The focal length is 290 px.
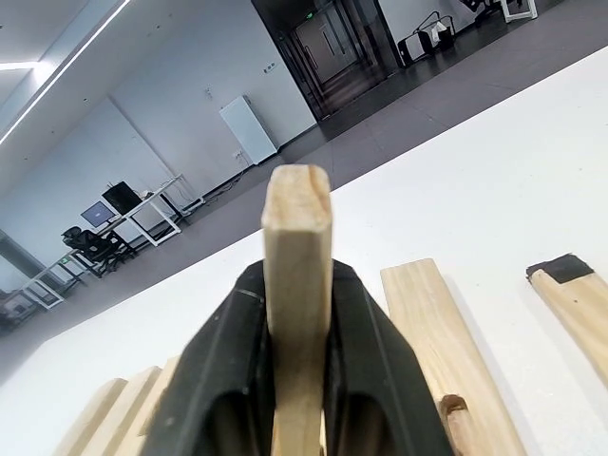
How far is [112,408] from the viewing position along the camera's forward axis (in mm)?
246

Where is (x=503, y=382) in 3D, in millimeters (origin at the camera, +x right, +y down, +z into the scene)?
(89, 62, 128)

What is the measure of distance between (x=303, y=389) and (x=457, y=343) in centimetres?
10.6

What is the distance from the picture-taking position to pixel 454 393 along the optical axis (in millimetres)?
125

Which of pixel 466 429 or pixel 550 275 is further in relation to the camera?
pixel 550 275

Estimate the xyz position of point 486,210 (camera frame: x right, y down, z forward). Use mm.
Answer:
(141, -26, 221)

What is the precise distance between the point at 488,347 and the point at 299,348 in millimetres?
125

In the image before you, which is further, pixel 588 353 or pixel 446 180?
pixel 446 180

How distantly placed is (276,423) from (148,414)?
193 mm

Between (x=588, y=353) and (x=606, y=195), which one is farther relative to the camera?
(x=606, y=195)

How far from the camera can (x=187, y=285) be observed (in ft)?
1.49

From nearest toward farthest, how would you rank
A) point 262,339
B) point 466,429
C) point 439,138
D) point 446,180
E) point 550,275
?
1. point 262,339
2. point 466,429
3. point 550,275
4. point 446,180
5. point 439,138

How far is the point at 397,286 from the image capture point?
19.0cm

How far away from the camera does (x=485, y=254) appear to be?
7.43 inches

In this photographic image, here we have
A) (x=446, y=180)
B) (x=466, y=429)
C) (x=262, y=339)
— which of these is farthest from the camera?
(x=446, y=180)

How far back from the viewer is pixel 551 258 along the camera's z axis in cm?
16.2

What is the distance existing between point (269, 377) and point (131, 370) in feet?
1.13

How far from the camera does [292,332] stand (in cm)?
6.3

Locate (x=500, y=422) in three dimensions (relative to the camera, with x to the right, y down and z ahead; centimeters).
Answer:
(7.6, 6.9, 11.1)

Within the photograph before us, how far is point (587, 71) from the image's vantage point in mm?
296

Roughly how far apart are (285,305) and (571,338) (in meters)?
0.14

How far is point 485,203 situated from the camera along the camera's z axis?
0.746 feet

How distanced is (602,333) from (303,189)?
14.1cm
